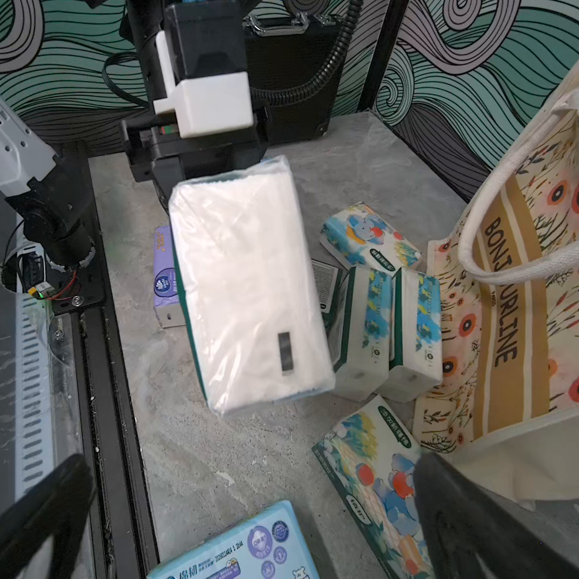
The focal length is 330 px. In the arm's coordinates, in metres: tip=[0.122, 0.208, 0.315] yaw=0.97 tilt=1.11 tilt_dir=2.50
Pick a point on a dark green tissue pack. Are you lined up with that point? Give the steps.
Dark green tissue pack: at (250, 300)
Where the gripper would land if lowered vertically: (220, 526)
Error right in the picture: about 0.001 m
Error up in the picture: about 0.059 m
Picture right, in the arm's axes = (cos(yaw), sin(yaw)) = (cos(0.97), sin(0.97)) = (0.565, 0.825)
Picture up, in the arm's axes = (-sin(yaw), cos(yaw)) = (-0.825, 0.565)
Move = error right * picture right + error up * picture up = 0.001 * (0.565, 0.825) + 0.059 * (-0.825, 0.565) = (-0.048, 0.034) m
New position = tip + move = (0.122, 0.208) + (-0.048, 0.034) = (0.074, 0.242) m
Distance to move = sqrt((-0.048)^2 + 0.034^2) = 0.059 m
Lined up (within 0.02 m)? 0.059 >= 0.02, so no
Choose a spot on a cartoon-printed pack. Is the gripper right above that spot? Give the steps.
Cartoon-printed pack: at (376, 477)
Where the gripper would land if lowered vertically: (220, 526)
Error right in the picture: about 0.153 m
Error up in the picture: about 0.038 m
Picture right, in the arm's axes = (cos(yaw), sin(yaw)) = (cos(0.97), sin(0.97)) = (0.565, 0.825)
Picture up, in the arm's axes = (-sin(yaw), cos(yaw)) = (-0.825, 0.565)
Move = error right * picture right + error up * picture up = 0.153 * (0.565, 0.825) + 0.038 * (-0.825, 0.565) = (0.055, 0.148) m
New position = tip + move = (0.122, 0.208) + (0.055, 0.148) = (0.177, 0.356) m
Distance to move = sqrt(0.055^2 + 0.148^2) = 0.158 m
Lined up (within 0.02 m)? 0.158 >= 0.02, so no
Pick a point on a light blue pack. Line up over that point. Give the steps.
Light blue pack: at (240, 550)
Where the gripper would land if lowered vertically: (220, 526)
Error right in the picture: about 0.017 m
Error up in the picture: about -0.019 m
Picture right, in the arm's axes = (cos(yaw), sin(yaw)) = (cos(0.97), sin(0.97)) = (0.565, 0.825)
Picture up, in the arm's axes = (-sin(yaw), cos(yaw)) = (-0.825, 0.565)
Move = error right * picture right + error up * picture up = 0.017 * (0.565, 0.825) + (-0.019) * (-0.825, 0.565) = (0.025, 0.003) m
New position = tip + move = (0.122, 0.208) + (0.025, 0.003) = (0.147, 0.211) m
Distance to move = sqrt(0.025^2 + 0.003^2) = 0.025 m
Lined up to begin with (within 0.02 m)? 0.025 >= 0.02, so no
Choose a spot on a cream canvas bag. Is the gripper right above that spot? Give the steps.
Cream canvas bag: at (575, 300)
Where the gripper would land if lowered vertically: (220, 526)
Error right in the picture: about 0.289 m
Error up in the picture: about 0.143 m
Picture right, in the arm's axes = (cos(yaw), sin(yaw)) = (cos(0.97), sin(0.97)) = (0.565, 0.825)
Picture up, in the arm's axes = (-sin(yaw), cos(yaw)) = (-0.825, 0.565)
Move = error right * picture right + error up * picture up = 0.289 * (0.565, 0.825) + 0.143 * (-0.825, 0.565) = (0.045, 0.319) m
New position = tip + move = (0.122, 0.208) + (0.045, 0.319) = (0.167, 0.527) m
Distance to move = sqrt(0.045^2 + 0.319^2) = 0.322 m
Lined up (within 0.02 m)? 0.322 >= 0.02, so no
